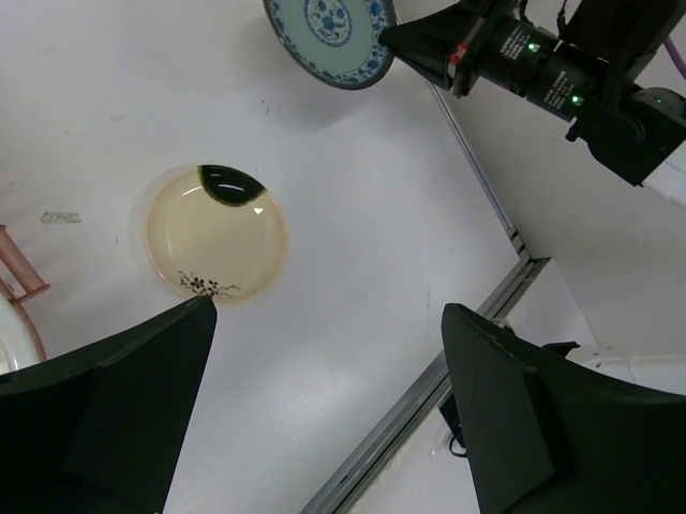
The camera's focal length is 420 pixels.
Along the approach direction, how far must the gripper still advance to reach the blue patterned plate @ column 329, row 36? [cm] Number only.
33.9
How far to go forward till I'm level with the cream plate @ column 215, row 225? [cm] Number only.
23.5
Relative to my fingertips, how far to the side is the cream plate @ column 215, row 225? [cm] Number only. Positive means right.
-13.3
